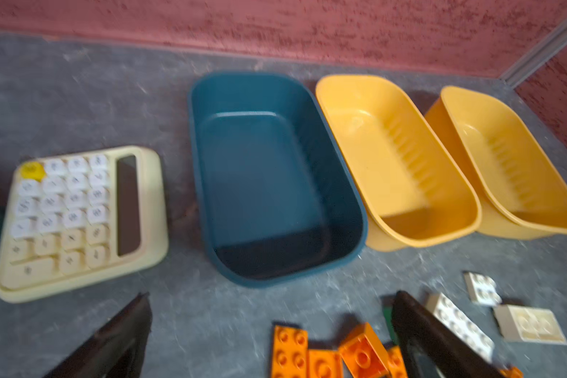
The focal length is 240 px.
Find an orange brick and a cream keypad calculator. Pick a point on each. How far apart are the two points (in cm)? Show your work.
Orange brick: at (289, 350), depth ≈ 22.6 cm
Cream keypad calculator: at (84, 232), depth ≈ 22.1 cm
Gap in the image plane ≈ 21.3 cm
Depth gap = 22.6 - 22.1 = 0.5 cm
Distance = sqrt(gap in the image plane^2 + depth gap^2) = sqrt(21.3^2 + 0.5^2) = 21.3 cm
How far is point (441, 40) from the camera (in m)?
0.541
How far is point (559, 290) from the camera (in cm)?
34.1
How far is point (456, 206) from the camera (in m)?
0.318
